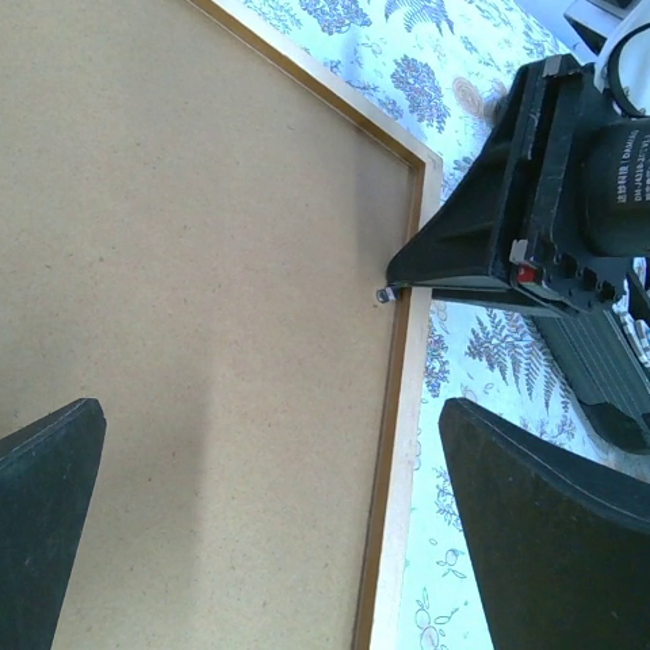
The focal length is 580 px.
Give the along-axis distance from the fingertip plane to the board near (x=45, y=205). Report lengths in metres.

0.105 m

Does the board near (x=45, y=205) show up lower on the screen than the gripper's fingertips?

no

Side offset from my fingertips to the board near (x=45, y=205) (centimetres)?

left: 9.3 cm

